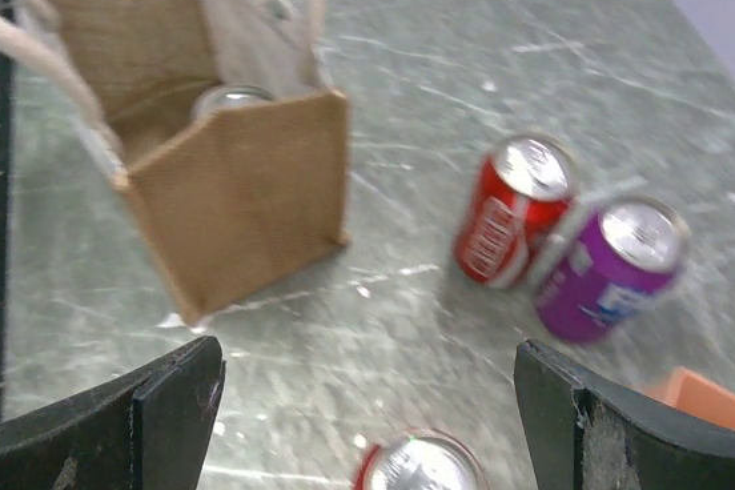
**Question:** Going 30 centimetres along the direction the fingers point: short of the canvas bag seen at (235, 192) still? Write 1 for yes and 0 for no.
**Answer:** 0

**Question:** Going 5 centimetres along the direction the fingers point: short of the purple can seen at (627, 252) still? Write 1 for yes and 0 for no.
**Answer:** 1

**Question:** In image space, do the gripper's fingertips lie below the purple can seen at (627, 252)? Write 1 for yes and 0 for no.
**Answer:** 1

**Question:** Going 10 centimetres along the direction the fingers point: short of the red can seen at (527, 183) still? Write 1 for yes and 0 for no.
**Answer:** 1

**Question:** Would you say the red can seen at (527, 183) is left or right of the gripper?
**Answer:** right

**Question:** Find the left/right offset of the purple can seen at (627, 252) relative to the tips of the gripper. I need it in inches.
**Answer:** right by 5.6 inches

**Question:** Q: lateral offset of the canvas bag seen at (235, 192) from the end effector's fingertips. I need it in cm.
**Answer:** left by 9.2 centimetres

